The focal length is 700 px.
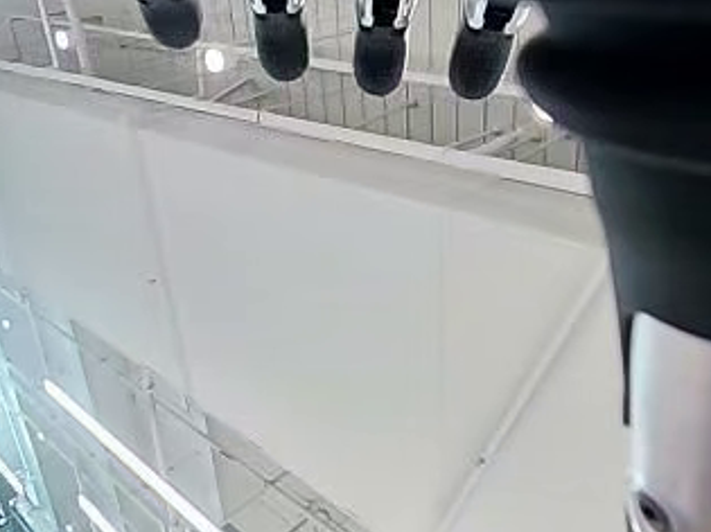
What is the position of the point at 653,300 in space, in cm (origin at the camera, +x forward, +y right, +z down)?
(7.6, 3.1, 0.4)

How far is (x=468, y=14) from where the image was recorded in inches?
6.70

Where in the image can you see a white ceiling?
(337, 323)

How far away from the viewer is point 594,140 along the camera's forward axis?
7.1 cm

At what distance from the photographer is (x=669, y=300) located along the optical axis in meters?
0.073

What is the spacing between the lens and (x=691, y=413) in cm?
7.7

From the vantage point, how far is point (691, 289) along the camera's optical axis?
7.0 centimetres

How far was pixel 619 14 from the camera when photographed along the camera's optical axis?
0.202 ft

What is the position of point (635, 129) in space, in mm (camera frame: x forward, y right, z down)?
(64, 25, -12)

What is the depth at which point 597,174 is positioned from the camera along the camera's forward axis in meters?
0.075

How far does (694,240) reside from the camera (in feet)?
0.219
